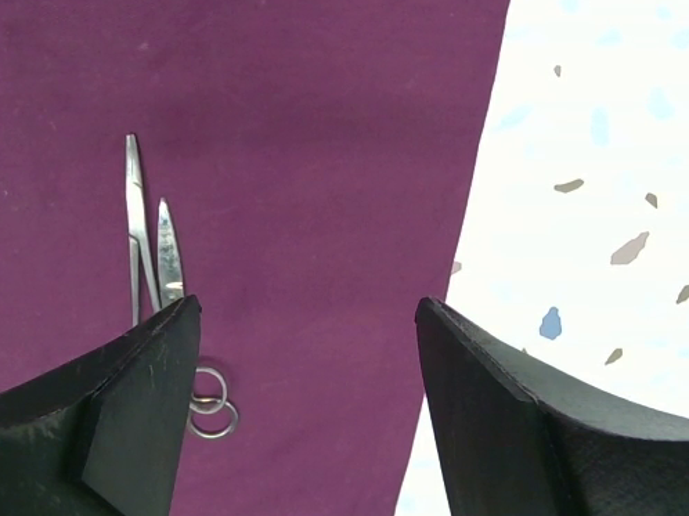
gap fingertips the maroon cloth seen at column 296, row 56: 10.6 centimeters
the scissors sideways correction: Left by 6.4 centimeters
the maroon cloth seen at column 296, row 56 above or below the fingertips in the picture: Above
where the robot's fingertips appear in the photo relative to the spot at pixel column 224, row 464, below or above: Above
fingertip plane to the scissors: 6.0 centimeters
